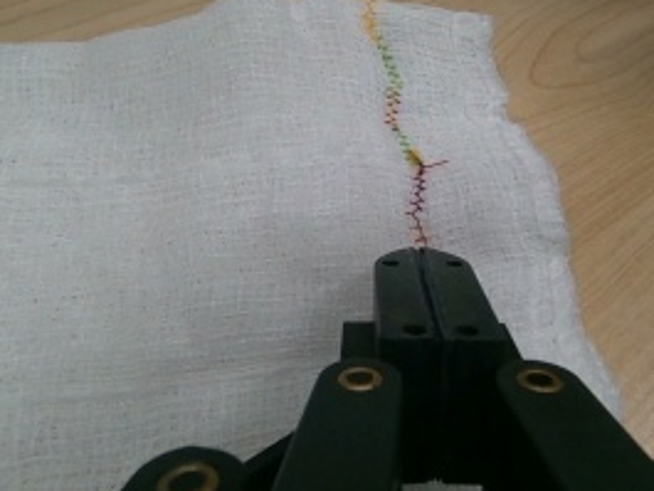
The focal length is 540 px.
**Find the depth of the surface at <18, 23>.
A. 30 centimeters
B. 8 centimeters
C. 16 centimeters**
C. 16 centimeters

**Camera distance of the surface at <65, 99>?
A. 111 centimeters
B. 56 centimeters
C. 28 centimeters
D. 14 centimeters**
D. 14 centimeters

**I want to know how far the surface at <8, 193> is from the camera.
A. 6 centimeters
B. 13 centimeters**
B. 13 centimeters

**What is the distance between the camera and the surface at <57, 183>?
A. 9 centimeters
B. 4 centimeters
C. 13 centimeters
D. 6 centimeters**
C. 13 centimeters

